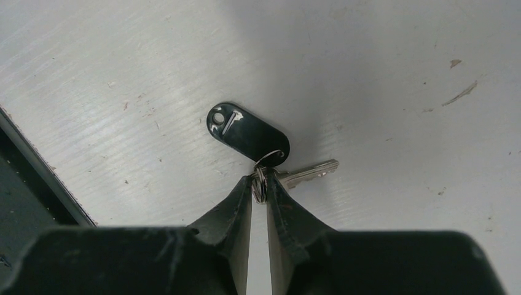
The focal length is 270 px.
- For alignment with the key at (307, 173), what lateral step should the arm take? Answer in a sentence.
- The side offset from the fingertips to the key at (307, 173) works out to 0.028 meters to the right.
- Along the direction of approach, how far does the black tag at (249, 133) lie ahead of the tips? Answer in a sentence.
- The approach depth from the fingertips to the black tag at (249, 133) is about 0.017 meters.
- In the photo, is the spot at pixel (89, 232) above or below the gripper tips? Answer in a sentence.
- In the photo, the spot at pixel (89, 232) is below the gripper tips.
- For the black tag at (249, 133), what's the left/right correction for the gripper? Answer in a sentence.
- Relative to the jaws, the side-to-side position of the black tag at (249, 133) is 0.005 meters to the left.
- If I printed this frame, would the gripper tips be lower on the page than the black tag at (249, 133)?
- Yes.
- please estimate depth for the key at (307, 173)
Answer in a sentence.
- Relative to the camera, the key at (307, 173) sits at a depth of 0.151 meters.
